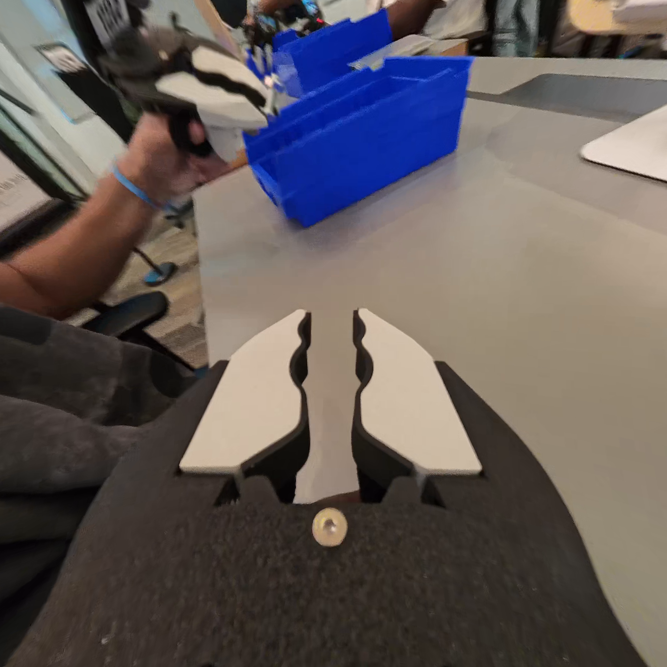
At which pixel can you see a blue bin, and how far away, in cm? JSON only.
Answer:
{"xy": [361, 151], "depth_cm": 36.4}

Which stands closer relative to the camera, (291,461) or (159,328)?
(291,461)

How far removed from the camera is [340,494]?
18.8 centimetres

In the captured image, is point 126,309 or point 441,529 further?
point 126,309

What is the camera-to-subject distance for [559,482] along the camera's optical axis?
0.160 m

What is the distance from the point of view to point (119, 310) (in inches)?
17.43

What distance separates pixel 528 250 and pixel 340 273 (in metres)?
0.189

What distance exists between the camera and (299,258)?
37.1cm

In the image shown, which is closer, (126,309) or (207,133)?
(207,133)

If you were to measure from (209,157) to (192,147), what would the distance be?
4.0 cm

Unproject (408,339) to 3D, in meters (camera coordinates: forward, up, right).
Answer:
(0.105, -0.002, 0.028)

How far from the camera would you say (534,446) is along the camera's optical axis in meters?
0.174

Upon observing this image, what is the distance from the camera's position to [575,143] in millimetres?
353

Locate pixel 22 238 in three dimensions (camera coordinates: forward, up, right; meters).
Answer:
(0.475, 0.161, -0.528)

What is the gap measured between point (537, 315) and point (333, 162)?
0.294 meters

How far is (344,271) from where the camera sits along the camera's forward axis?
330mm

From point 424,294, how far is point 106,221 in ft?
1.280

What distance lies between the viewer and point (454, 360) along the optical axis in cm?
22.3

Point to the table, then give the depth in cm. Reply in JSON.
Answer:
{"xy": [469, 288], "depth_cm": 26.2}
